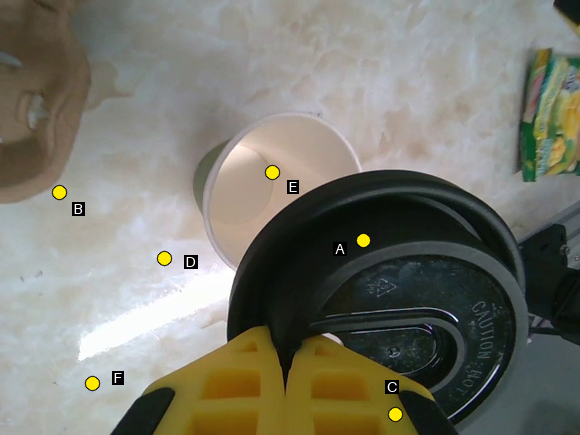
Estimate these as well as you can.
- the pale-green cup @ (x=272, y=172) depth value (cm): 28.8
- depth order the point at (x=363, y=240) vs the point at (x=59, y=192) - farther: point at (x=59, y=192)
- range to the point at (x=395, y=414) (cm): 5.7
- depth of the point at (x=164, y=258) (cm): 26.7
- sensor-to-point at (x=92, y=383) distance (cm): 26.2
